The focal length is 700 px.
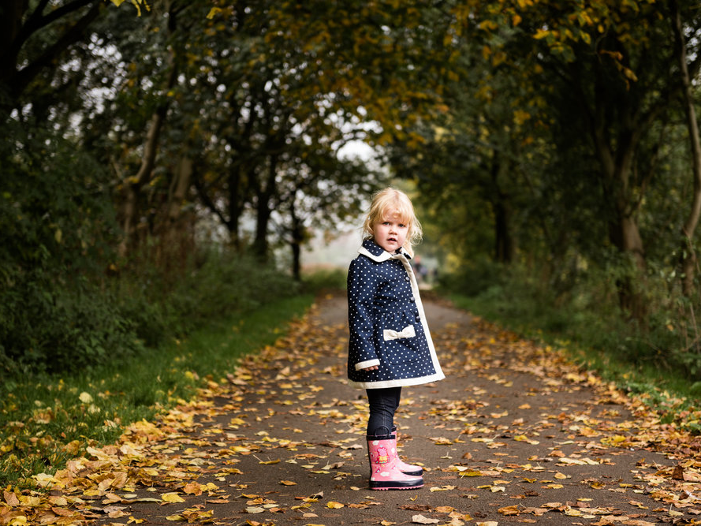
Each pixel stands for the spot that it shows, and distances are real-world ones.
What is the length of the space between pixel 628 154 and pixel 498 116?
900 centimetres

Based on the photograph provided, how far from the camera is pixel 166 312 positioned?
34.9 feet

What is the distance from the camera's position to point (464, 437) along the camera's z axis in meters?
5.89

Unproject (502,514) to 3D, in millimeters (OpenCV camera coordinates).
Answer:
(861, 1422, 3952)

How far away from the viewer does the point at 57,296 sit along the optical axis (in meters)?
7.75

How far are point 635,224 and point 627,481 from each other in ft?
25.4

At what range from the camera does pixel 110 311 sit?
28.1ft

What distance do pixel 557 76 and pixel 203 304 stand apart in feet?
23.9

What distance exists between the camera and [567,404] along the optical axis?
7.08 metres

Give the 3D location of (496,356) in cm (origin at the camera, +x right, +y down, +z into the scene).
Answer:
(219, 141, 1048)

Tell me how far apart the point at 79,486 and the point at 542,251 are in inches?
614

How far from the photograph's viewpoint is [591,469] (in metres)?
4.83

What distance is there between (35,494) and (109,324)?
4.47 metres

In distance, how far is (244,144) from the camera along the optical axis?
70.3 ft

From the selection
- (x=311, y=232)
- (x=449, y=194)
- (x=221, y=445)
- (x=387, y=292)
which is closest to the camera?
(x=387, y=292)

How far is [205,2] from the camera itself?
9.61 meters

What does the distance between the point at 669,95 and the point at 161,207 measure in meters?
9.25

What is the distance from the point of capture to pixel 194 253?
505 inches

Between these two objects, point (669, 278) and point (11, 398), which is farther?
point (669, 278)

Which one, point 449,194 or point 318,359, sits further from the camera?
point 449,194

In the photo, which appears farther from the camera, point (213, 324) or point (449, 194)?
point (449, 194)

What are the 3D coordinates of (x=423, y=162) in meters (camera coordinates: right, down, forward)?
(2.22, -3.06, 21.38)

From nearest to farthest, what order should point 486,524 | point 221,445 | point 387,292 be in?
point 486,524
point 387,292
point 221,445
